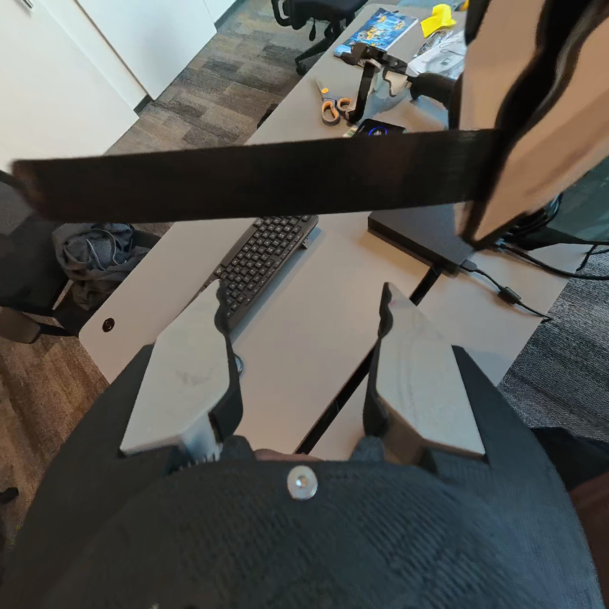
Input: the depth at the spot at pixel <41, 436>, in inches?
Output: ~58.6 inches
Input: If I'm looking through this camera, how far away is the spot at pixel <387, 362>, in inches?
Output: ~3.2 inches
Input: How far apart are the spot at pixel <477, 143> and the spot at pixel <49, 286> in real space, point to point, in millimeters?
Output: ~1515 millimeters
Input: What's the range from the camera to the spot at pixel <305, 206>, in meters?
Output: ~0.074 meters
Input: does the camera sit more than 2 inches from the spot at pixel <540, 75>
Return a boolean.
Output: True
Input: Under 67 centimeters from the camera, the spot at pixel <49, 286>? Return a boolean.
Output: False
